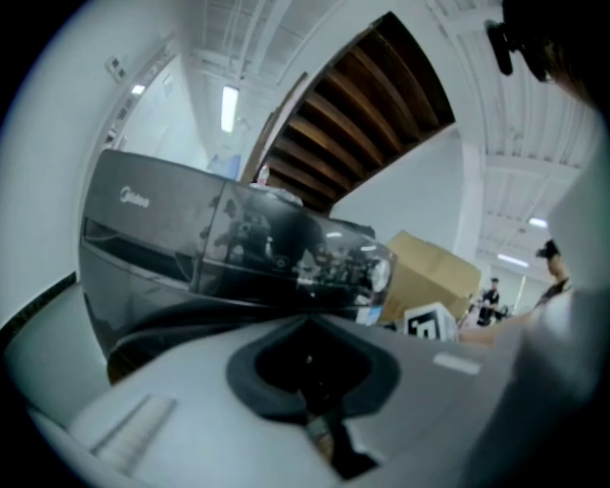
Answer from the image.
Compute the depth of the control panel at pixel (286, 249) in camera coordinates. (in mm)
Looking through the camera, the control panel at pixel (286, 249) is about 170 millimetres away.
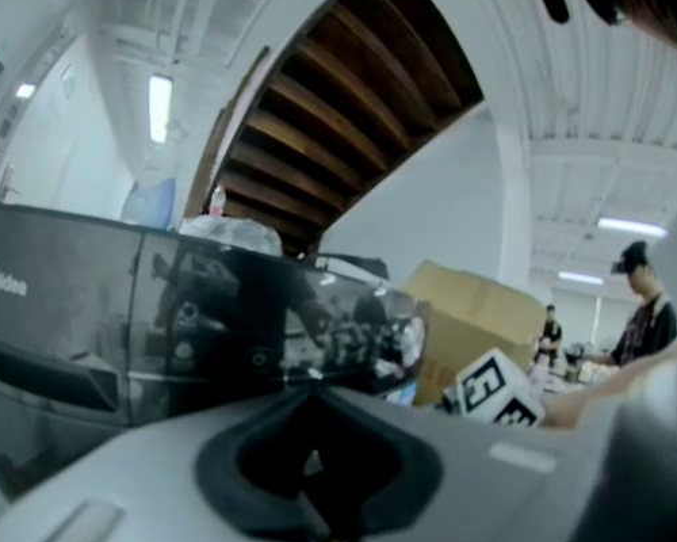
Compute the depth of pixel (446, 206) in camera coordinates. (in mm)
Looking through the camera, pixel (446, 206) is about 1460 millimetres away.
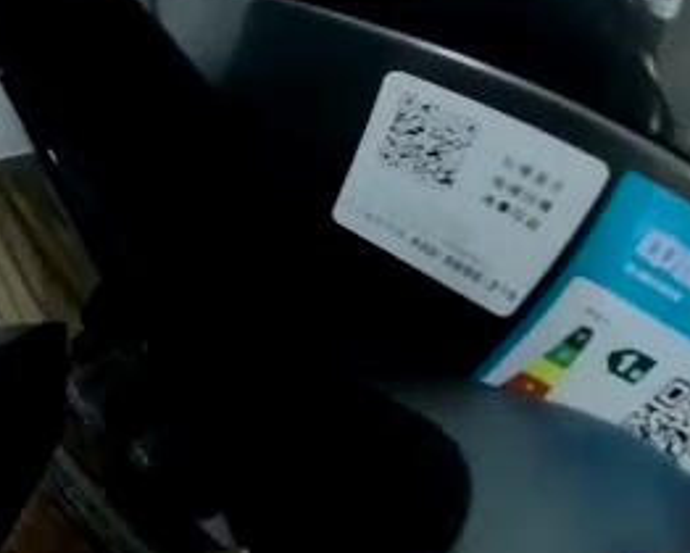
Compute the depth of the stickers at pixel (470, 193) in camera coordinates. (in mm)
Looking through the camera, the stickers at pixel (470, 193) is about 73 millimetres away.
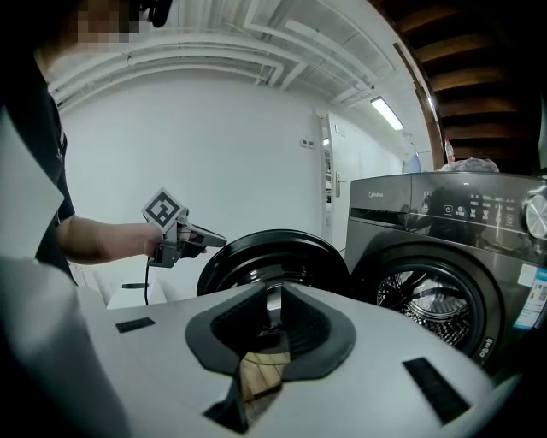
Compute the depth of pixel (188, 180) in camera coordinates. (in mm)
Looking through the camera, pixel (188, 180) is about 1016 millimetres away.
